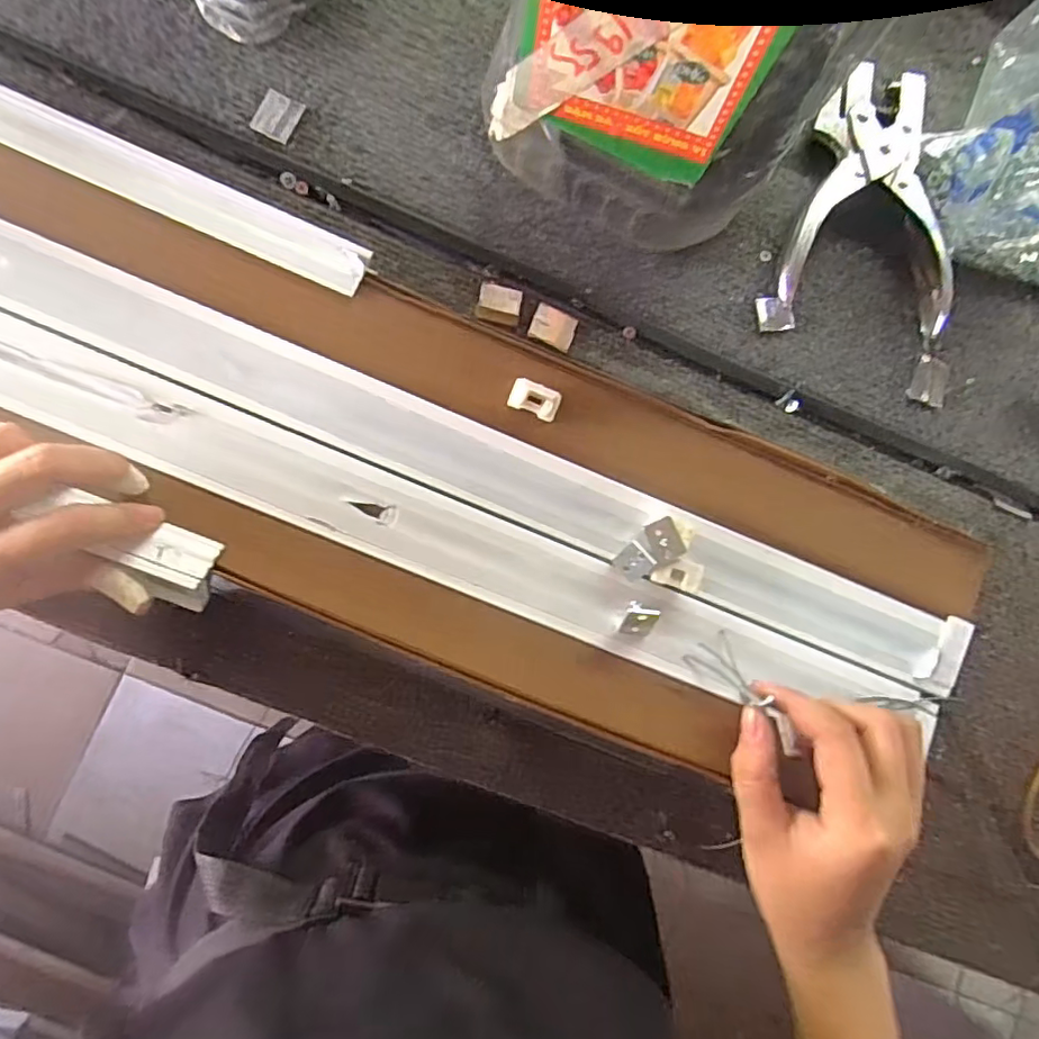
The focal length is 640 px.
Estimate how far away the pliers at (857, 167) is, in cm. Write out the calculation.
Opposite edges: (868, 60), (779, 333)
Real size parallel to the image plane ≈ 16.3 cm
Size in the image = sqrt((868 - 779)^2 + (333 - 60)^2) = 287 px
Distance = focal length * real size / size in the image = 640 * 16.3 / 287 = 36.3 cm
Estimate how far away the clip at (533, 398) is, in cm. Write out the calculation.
Opposite edges: (510, 390), (558, 410)
Real size parallel to the image plane ≈ 2.6 cm
Size in the image = sqrt((558 - 510)^2 + (410 - 390)^2) = 52 px
Distance = focal length * real size / size in the image = 640 * 2.6 / 52 = 32.0 cm
